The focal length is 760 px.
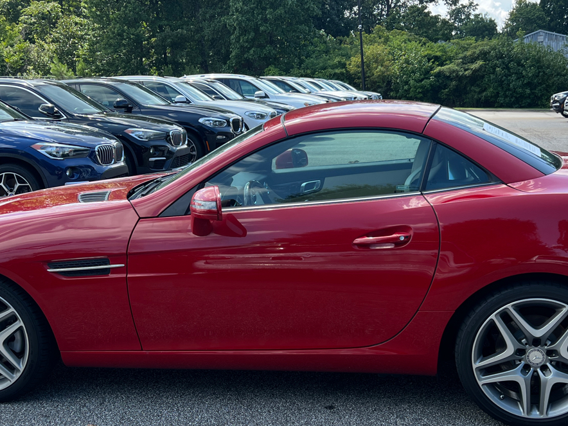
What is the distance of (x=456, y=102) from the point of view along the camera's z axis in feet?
155

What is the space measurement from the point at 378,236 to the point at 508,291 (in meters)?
0.63

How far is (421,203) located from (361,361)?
798 mm

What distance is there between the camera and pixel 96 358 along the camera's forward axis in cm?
383

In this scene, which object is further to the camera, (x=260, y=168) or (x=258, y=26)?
(x=258, y=26)

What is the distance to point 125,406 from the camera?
387 cm

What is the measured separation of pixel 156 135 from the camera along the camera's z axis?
11.4 metres

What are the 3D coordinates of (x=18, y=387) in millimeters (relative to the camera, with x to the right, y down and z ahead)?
(-1367, 903, 3898)

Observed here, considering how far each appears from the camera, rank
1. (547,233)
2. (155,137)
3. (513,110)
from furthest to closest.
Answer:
(513,110) > (155,137) > (547,233)

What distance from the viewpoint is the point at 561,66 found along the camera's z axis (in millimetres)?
44362

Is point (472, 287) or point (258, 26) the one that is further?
point (258, 26)

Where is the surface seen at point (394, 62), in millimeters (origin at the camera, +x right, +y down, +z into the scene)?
(7349, -9926, 51001)

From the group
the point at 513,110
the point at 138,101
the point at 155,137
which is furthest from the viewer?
the point at 513,110

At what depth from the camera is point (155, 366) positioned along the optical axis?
382 centimetres

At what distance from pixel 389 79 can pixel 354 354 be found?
48609 mm

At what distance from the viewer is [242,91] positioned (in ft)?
68.1

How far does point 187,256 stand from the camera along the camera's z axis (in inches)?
143

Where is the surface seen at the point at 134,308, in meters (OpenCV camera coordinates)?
(-0.73, 0.47, 3.71)

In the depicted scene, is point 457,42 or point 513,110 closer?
point 513,110

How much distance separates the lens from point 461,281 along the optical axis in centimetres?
337

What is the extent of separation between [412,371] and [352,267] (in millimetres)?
594

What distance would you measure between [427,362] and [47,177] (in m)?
6.19

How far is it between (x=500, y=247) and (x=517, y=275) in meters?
0.17
